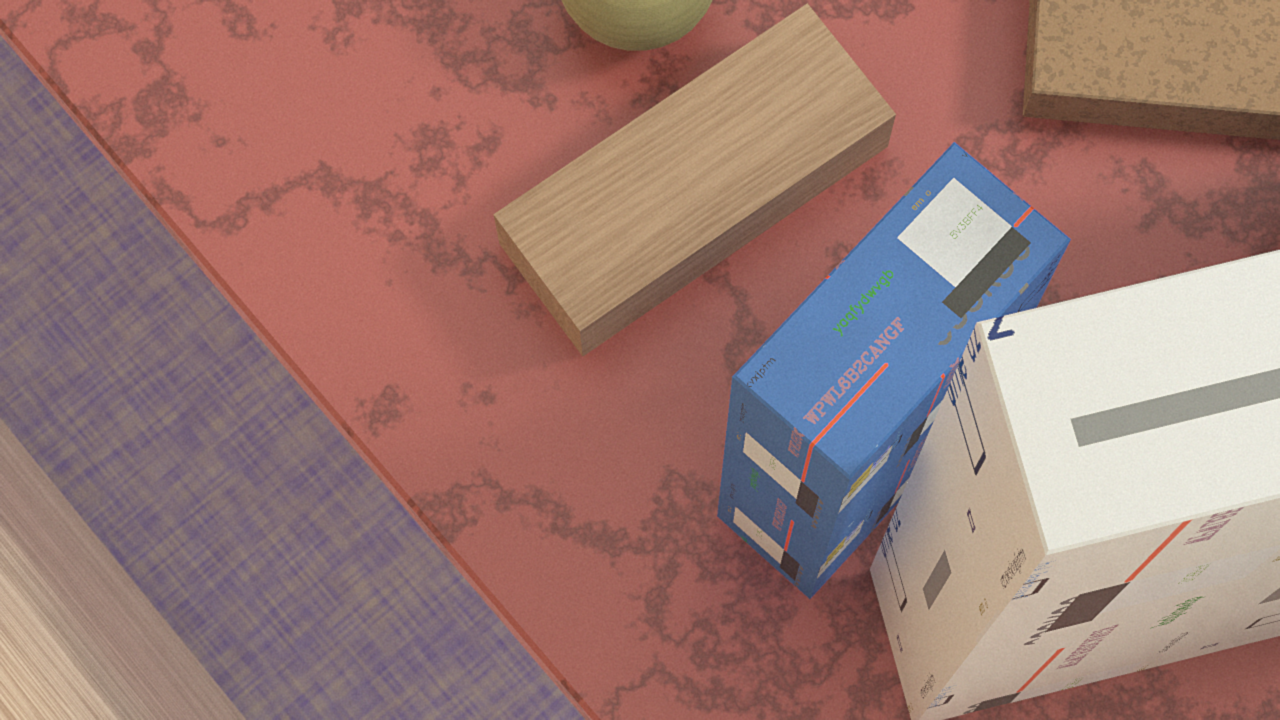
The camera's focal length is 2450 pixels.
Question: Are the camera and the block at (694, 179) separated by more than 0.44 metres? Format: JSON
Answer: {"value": true}

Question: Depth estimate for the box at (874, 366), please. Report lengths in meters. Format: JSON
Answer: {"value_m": 0.653}

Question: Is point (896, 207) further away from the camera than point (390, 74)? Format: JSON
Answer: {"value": false}

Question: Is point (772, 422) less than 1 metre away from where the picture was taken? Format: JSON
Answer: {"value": true}

